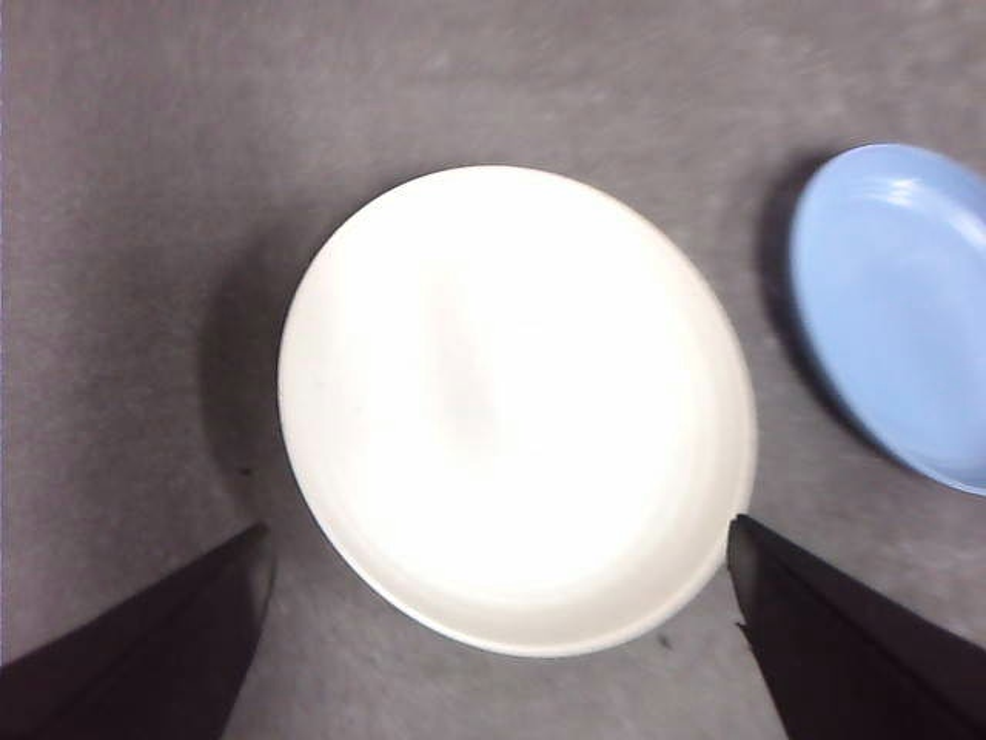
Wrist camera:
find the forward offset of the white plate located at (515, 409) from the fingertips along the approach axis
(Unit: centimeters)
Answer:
About 17.7 cm
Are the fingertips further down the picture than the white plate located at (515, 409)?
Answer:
Yep
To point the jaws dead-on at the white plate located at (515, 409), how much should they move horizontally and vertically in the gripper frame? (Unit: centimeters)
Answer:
Right: 0.4 cm, down: 5.2 cm
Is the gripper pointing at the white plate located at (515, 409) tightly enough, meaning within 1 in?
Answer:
Nope
